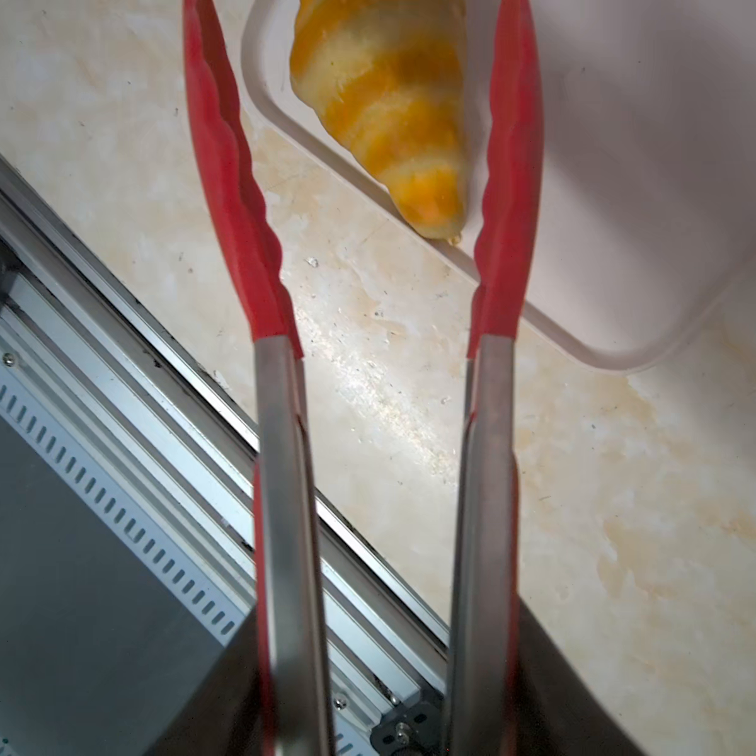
Q1. Which side of the fingers is the tray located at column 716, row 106 on, and how far over?
A1. right 15.0 cm

Q2. Please state the horizontal and vertical adjustment that aligns the gripper's axis with the croissant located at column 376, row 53.
A2. left 0.4 cm, up 12.0 cm

Q3. what's the forward distance to the tray from the fingertips along the gripper's pointing direction
A3. 16.1 cm

